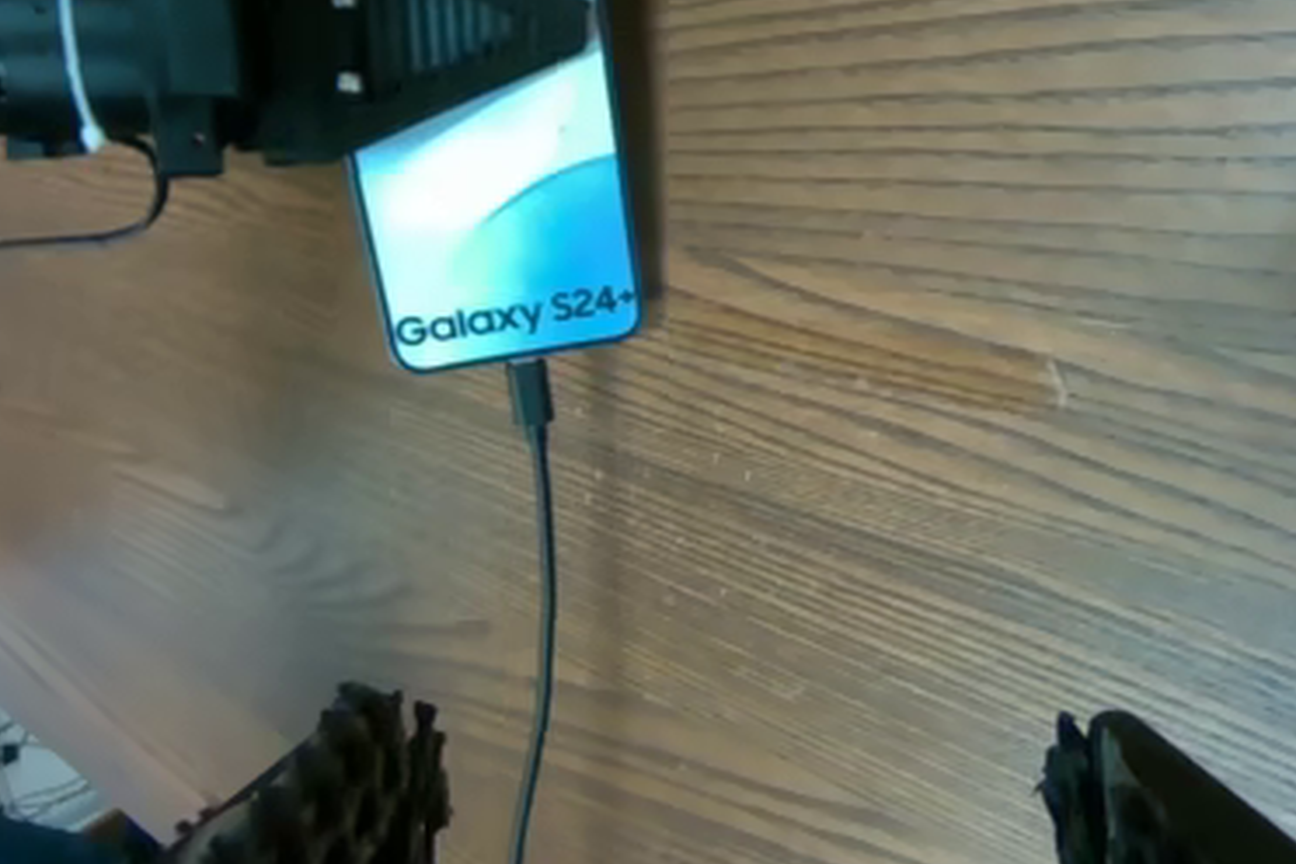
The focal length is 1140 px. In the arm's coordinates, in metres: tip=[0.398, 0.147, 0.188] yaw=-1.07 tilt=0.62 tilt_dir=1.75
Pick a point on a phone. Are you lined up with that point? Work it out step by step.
Phone: at (486, 144)
Where the gripper would land, going straight down: (1265, 334)
Offset right in the picture: about -0.198 m
Offset up in the picture: about 0.036 m
Picture right, in the arm's axes = (cos(yaw), sin(yaw)) = (cos(-1.07), sin(-1.07)) = (0.480, -0.877)
Picture up, in the arm's axes = (-sin(yaw), cos(yaw)) = (0.877, 0.480)
Move = offset right * picture right + offset up * picture up = -0.198 * (0.480, -0.877) + 0.036 * (0.877, 0.480) = (-0.063, 0.191) m
Target = tip + move = (0.398, 0.147) + (-0.063, 0.191) = (0.335, 0.338) m
Distance to move = sqrt((-0.063)^2 + 0.191^2) = 0.201 m
Lined up (within 0.02 m)? 0.201 >= 0.02, so no
